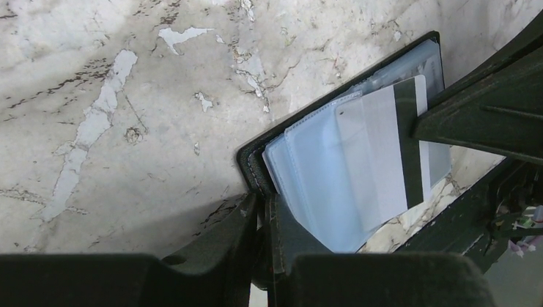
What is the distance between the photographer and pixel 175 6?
11.6 centimetres

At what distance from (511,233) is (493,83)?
10.99 inches

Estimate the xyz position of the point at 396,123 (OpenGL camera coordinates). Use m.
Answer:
(0.070, 0.017, -0.176)

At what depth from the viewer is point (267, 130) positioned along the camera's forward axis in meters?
0.149

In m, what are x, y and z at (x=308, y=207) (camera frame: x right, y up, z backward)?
(0.019, -0.028, -0.160)

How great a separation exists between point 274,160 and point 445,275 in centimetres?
11.4

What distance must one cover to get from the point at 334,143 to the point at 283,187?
0.123 ft

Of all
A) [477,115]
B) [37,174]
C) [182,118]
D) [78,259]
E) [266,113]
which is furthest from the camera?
[477,115]

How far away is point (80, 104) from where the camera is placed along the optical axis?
105 mm

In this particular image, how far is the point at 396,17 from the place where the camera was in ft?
0.598

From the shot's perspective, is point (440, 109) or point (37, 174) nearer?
point (37, 174)

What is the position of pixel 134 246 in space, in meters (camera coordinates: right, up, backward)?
(-0.054, -0.037, -0.125)

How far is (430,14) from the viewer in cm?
20.0

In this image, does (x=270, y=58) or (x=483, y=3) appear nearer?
(x=270, y=58)

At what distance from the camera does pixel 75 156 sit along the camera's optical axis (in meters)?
0.107

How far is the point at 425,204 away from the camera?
0.807ft

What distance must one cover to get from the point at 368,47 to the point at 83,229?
0.526 feet

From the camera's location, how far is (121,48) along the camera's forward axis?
10.9 centimetres

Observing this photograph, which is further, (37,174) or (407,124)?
(407,124)

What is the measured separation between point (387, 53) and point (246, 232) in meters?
0.139

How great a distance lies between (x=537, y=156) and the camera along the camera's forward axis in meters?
0.164

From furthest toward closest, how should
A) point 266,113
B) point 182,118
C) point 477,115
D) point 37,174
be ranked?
point 477,115 > point 266,113 > point 182,118 > point 37,174
